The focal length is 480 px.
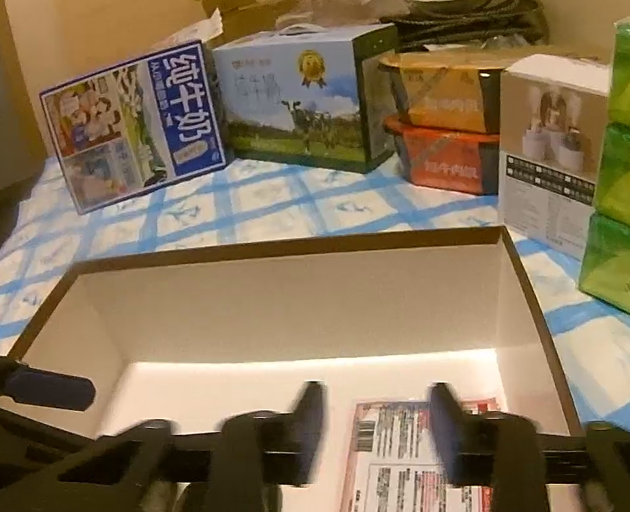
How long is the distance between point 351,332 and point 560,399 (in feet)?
0.655

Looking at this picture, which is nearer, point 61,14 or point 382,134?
point 382,134

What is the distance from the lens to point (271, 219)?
0.628m

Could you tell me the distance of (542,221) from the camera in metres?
0.472

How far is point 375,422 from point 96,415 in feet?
0.773

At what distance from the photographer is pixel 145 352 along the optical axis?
0.422m

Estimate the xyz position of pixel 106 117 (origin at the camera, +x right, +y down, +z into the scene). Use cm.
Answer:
(-34.2, -22.3, 71.6)

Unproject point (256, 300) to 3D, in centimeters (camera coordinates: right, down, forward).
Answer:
(-4.5, 3.4, 37.1)

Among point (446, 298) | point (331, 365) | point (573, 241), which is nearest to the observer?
point (446, 298)

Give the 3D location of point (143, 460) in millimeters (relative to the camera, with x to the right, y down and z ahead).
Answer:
(-31, 35, 77)

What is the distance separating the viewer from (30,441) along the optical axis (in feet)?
0.444

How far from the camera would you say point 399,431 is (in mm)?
326

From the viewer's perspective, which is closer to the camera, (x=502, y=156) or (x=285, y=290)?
(x=285, y=290)

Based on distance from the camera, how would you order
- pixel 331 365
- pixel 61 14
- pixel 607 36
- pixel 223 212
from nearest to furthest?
pixel 331 365 < pixel 223 212 < pixel 607 36 < pixel 61 14

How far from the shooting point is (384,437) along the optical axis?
0.324 m

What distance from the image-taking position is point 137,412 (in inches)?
15.17

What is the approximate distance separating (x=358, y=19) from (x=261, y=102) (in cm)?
49.3

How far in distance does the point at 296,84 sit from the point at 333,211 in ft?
0.712

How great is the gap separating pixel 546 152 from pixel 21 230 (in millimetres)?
848

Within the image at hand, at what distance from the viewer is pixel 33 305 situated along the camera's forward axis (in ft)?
1.832

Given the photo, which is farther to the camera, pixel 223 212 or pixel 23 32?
pixel 23 32

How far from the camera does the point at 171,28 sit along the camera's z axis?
4.396 feet

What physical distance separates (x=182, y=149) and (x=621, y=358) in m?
0.701
